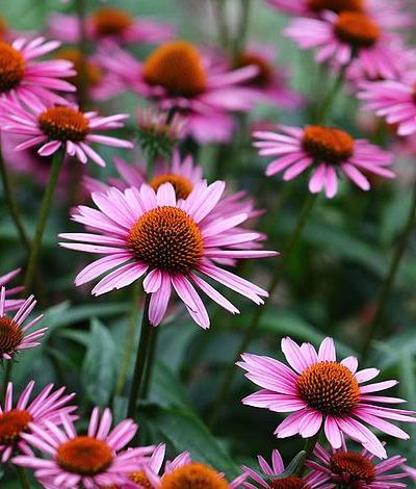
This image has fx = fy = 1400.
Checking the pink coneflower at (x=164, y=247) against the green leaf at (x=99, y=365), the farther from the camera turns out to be the green leaf.
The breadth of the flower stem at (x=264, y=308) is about 0.004 m.
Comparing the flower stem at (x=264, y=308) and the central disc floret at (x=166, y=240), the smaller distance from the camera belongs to the central disc floret.
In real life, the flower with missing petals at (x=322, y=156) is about 0.072 m long.
